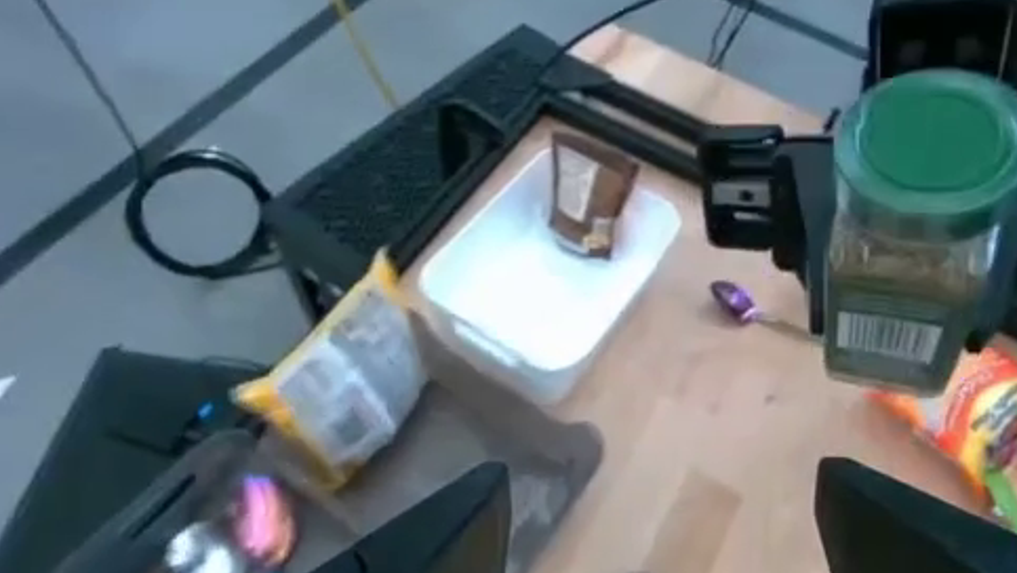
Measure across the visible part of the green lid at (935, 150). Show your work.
Real span ≈ 4.2 cm
Opposite edges: (935, 70), (935, 239)
Apparent span = 239 - 70 = 169 px
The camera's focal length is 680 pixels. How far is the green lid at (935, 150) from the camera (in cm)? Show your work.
Depth = focal length * real span / apparent span = 680 * 4.2 / 169 = 16.9 cm
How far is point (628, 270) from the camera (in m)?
0.628
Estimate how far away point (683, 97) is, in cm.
76.5
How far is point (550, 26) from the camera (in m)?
2.145
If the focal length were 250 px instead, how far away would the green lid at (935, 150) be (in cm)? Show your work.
Depth = focal length * real span / apparent span = 250 * 4.2 / 169 = 6.2 cm
